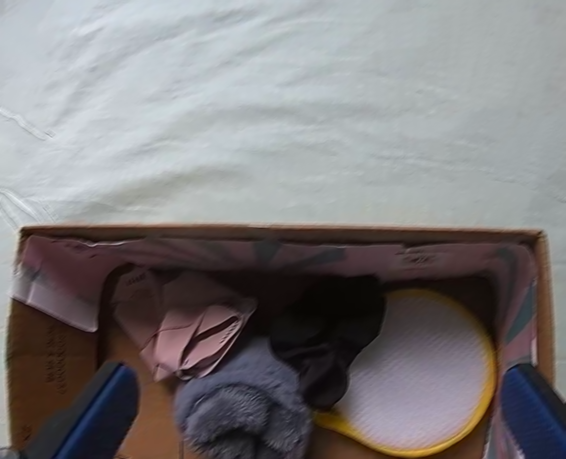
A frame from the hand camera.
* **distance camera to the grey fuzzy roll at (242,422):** 21.4 cm
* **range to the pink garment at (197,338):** 25.4 cm
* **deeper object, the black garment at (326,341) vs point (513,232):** the black garment at (326,341)
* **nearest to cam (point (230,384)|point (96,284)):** point (230,384)
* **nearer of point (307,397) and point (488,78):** point (307,397)
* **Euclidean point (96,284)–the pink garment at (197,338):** 11.2 cm
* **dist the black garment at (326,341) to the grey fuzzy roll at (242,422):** 6.7 cm
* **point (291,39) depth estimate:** 33.9 cm
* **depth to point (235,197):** 31.8 cm
